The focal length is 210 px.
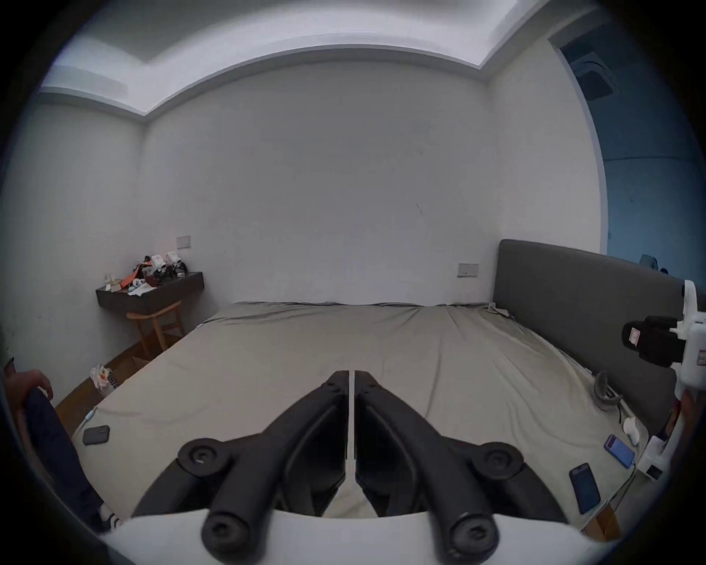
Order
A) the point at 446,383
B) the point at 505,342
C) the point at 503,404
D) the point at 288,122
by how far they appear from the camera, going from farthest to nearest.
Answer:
the point at 288,122 → the point at 505,342 → the point at 446,383 → the point at 503,404

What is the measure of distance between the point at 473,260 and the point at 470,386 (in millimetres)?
982

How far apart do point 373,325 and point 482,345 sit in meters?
0.56

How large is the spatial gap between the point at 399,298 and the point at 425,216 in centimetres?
56.6

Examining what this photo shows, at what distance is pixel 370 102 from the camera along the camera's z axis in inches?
40.75

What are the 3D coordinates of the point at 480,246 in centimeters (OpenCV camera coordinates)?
(88.7, -26.0, 127.5)

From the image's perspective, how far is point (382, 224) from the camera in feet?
4.13

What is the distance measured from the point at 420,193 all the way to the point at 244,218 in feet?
3.83

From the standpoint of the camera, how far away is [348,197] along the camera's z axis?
1217 millimetres

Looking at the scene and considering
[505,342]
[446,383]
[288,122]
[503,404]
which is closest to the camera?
[503,404]

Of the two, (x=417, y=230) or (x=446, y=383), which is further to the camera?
(x=417, y=230)

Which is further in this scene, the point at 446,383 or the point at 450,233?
the point at 450,233

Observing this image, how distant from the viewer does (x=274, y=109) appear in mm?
1039

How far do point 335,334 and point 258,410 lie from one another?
53.8 cm

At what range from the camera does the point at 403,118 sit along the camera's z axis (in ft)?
3.49

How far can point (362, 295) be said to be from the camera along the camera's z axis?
1.38 m

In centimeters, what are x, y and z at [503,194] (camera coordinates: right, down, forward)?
(108.6, -64.0, 116.7)

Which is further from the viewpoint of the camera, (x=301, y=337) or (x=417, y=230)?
(x=417, y=230)

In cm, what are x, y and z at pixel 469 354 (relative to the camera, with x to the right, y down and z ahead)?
(49.5, 30.4, 77.2)

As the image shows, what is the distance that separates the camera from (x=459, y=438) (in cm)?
40.0

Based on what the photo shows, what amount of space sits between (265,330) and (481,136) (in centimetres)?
187.2

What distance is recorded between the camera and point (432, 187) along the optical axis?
1.19 metres

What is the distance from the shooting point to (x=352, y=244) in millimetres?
1291
